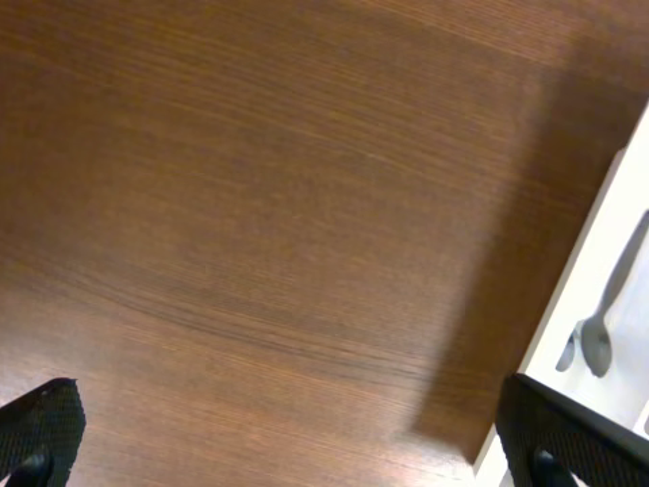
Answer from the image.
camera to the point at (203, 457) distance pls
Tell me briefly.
Estimated at 356 millimetres.
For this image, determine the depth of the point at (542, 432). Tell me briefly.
Depth: 82 millimetres.
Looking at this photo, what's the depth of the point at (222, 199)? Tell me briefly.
About 329 millimetres.
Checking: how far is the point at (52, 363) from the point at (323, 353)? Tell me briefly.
It's about 219 millimetres.
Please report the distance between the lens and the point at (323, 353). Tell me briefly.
Looks like 351 millimetres.
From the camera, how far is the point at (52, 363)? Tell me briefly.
It's 336 millimetres away.
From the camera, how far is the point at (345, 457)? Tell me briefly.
Depth: 365 millimetres.
